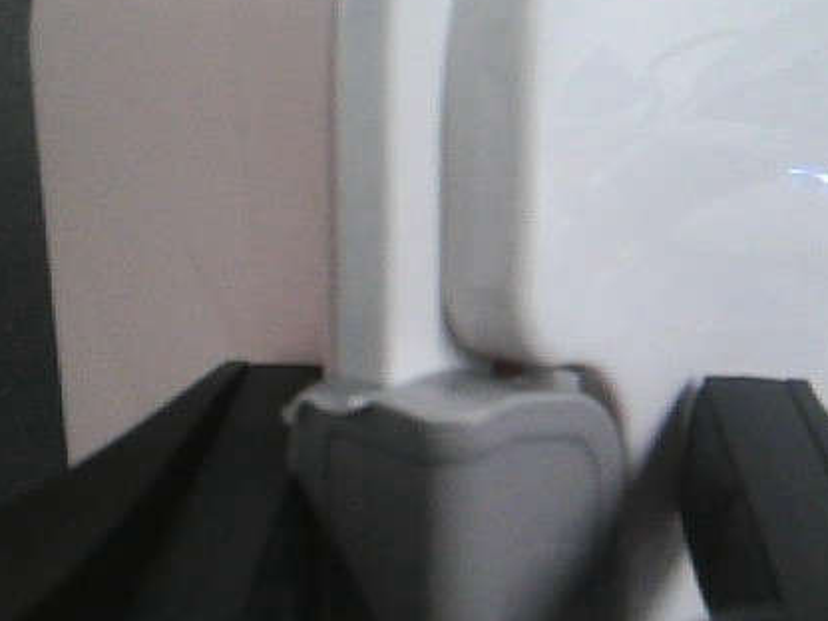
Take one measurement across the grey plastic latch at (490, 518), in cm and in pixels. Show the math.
Actual span ≈ 2.9 cm
Endpoints: (360, 590), (619, 448)
Span in the image = √((619 − 360)² + (590 − 448)²) = 295 px
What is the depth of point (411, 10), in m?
0.086
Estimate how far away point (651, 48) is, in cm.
9.7
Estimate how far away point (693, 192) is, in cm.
10.8
